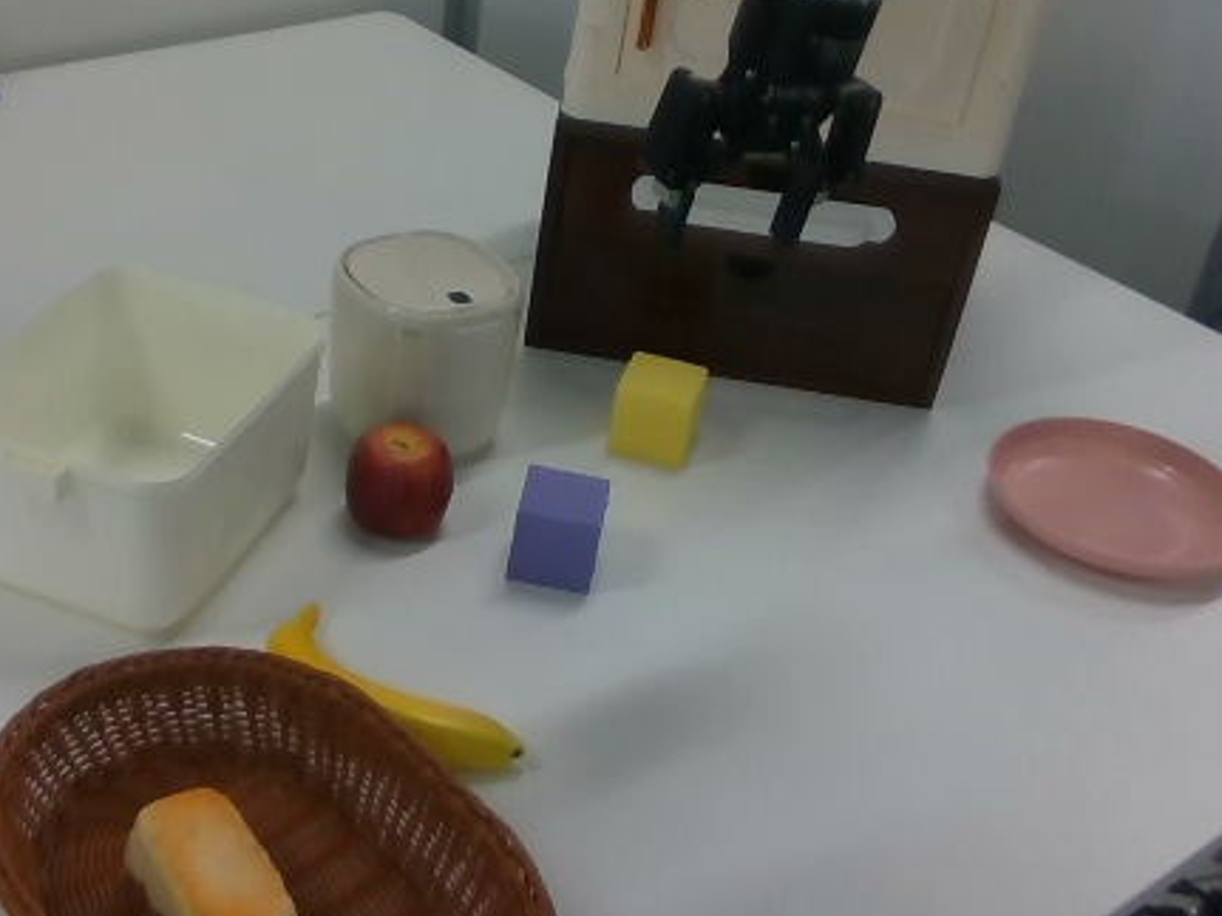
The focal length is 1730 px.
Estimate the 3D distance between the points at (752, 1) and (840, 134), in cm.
12.2
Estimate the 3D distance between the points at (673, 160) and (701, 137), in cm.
3.4
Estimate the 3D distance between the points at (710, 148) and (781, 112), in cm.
4.4
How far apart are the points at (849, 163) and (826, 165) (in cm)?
1.7
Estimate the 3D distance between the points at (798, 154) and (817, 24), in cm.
10.9
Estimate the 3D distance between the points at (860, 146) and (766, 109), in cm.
8.6
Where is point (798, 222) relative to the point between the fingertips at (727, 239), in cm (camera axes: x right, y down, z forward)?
4.4, -1.1, 0.4
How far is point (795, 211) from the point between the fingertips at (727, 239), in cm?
4.7
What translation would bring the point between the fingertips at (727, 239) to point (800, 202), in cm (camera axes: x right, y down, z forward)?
4.5, -2.2, 0.1
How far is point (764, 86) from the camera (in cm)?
97.9
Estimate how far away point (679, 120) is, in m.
0.97
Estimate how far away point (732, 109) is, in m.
0.98
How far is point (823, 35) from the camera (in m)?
0.94
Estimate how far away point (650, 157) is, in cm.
99.4
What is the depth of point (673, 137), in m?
0.97
